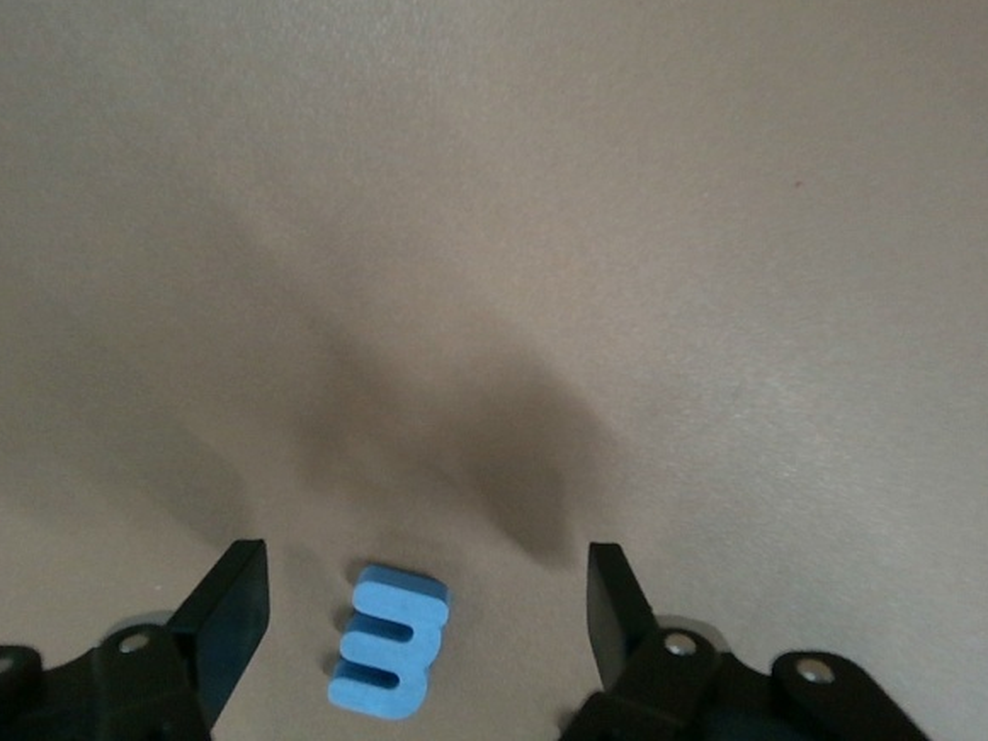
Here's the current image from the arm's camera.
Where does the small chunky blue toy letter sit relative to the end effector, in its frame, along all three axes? left 0.8 centimeters, down 1.2 centimeters, forward 0.3 centimeters
